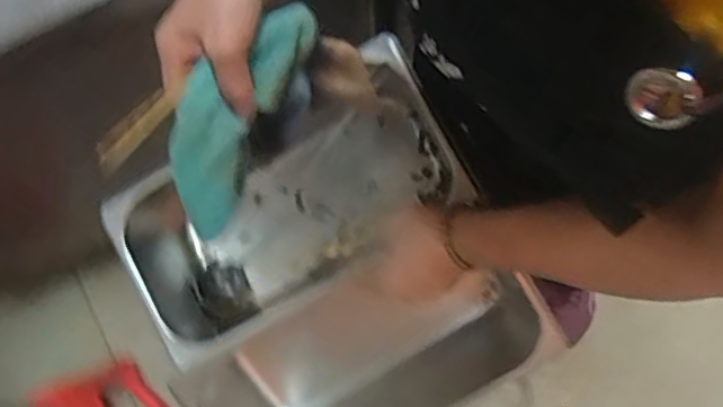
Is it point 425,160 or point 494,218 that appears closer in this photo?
point 494,218

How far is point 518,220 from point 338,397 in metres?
0.33

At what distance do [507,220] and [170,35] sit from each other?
26.3 cm

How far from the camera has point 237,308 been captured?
0.69 m

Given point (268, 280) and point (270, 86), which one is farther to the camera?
point (268, 280)

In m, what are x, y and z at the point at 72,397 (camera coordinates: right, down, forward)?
(-0.480, 0.322, 1.132)

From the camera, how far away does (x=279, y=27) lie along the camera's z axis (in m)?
0.44

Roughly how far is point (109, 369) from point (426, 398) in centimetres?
77.6

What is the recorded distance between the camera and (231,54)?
1.396 ft

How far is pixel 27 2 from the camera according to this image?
0.57m

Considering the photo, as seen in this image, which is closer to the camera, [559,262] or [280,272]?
[559,262]

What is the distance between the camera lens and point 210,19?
41.7 cm

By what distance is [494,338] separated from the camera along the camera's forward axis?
2.088 ft

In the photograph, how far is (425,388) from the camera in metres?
0.66

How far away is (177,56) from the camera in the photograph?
1.449 feet

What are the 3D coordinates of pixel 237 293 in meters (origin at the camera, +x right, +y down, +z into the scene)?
(-0.128, 0.093, 0.693)

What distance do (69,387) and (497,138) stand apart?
96.0cm

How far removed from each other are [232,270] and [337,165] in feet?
0.53

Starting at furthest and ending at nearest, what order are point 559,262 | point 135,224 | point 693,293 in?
1. point 135,224
2. point 559,262
3. point 693,293

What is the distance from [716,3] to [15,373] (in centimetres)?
121.8

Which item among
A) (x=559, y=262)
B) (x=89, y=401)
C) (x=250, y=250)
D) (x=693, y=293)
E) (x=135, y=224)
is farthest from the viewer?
(x=89, y=401)

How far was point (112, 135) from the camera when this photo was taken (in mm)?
414

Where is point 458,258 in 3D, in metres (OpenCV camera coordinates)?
(0.073, 0.041, 0.494)
